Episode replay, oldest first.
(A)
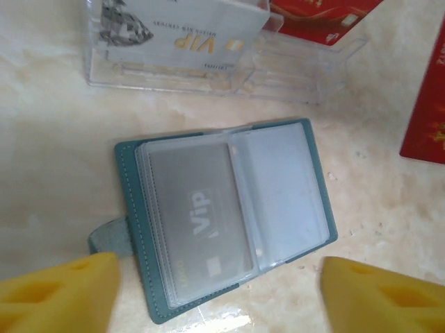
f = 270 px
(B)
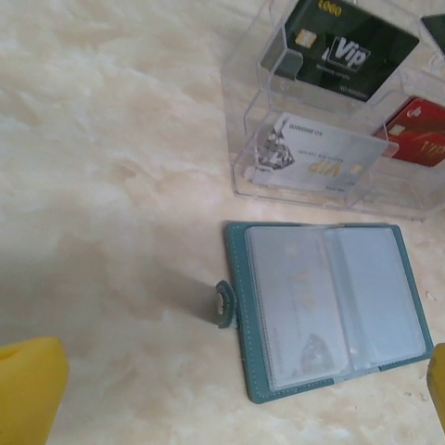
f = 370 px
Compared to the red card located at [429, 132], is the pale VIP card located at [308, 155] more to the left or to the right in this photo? Left
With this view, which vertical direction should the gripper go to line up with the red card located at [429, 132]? Up
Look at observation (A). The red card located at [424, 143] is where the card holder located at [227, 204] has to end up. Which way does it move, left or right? Right
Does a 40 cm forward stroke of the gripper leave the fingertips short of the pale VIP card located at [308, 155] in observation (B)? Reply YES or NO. NO
